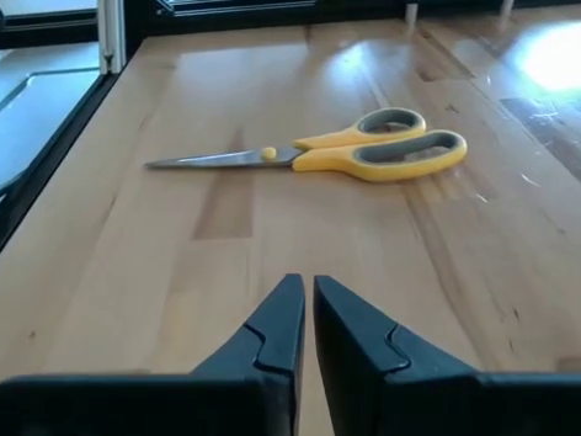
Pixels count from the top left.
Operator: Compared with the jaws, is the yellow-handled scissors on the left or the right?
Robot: Right.
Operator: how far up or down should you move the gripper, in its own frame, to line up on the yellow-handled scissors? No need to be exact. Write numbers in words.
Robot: One centimetre up.
